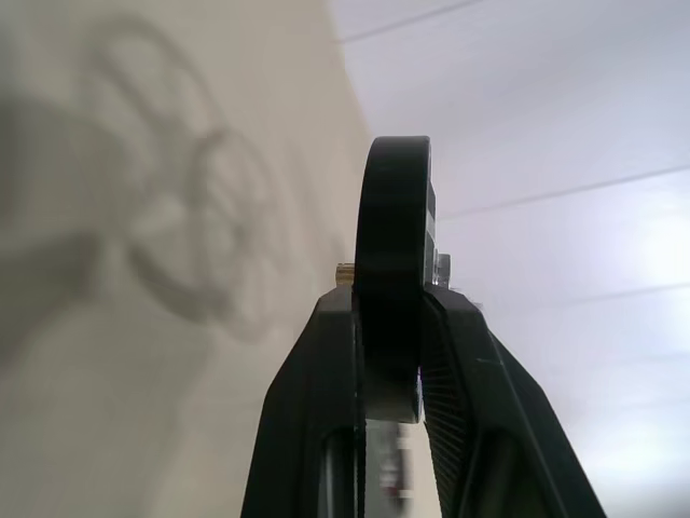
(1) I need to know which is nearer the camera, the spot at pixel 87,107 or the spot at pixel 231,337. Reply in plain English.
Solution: In the depth comparison of the spot at pixel 87,107 and the spot at pixel 231,337, the closer one is the spot at pixel 87,107.
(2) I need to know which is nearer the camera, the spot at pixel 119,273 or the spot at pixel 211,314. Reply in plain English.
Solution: In the depth comparison of the spot at pixel 119,273 and the spot at pixel 211,314, the closer one is the spot at pixel 119,273.
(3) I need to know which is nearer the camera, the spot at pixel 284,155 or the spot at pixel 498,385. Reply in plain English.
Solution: In the depth comparison of the spot at pixel 284,155 and the spot at pixel 498,385, the closer one is the spot at pixel 498,385.
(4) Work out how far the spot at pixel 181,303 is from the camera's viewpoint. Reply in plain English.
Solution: The spot at pixel 181,303 has a depth from the camera of 13.1 cm.
